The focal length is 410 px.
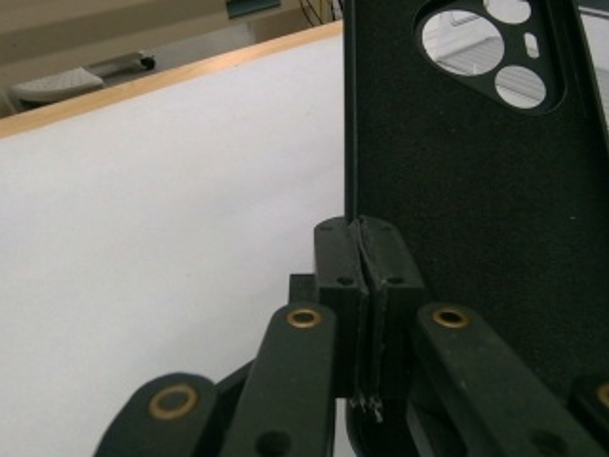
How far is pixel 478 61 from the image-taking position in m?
0.378

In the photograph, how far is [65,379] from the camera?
0.184 meters

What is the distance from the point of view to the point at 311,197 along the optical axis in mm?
263

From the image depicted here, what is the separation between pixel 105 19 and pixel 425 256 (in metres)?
1.434

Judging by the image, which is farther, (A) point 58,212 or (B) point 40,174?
(B) point 40,174

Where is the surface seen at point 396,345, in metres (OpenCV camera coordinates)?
(0.015, 0.019, 0.068)

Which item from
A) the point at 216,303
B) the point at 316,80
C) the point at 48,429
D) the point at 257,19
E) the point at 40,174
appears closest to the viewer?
the point at 48,429

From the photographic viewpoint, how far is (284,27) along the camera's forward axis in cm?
165.7

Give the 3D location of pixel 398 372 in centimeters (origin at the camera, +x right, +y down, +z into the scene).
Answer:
(1.6, 2.4, 6.9)

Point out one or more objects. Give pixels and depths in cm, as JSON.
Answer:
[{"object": "matt black soft-looking phone case", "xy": [488, 219], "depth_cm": 11.9}]

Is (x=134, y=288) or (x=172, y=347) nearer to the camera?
(x=172, y=347)

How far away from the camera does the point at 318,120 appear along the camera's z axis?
0.334 metres

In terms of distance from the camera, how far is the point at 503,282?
4.33 inches

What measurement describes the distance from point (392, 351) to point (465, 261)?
54 millimetres

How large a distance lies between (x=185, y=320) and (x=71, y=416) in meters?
0.059

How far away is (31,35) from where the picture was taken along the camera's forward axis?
116.4 cm

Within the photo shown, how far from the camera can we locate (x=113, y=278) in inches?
8.91

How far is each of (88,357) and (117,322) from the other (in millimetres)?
20
